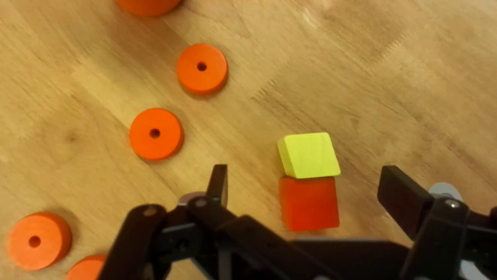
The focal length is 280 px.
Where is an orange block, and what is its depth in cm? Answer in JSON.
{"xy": [308, 195], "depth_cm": 18.1}
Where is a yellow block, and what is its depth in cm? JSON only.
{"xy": [308, 156], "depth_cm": 17.9}
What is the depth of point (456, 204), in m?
0.114
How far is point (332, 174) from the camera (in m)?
0.178
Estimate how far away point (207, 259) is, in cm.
11.2
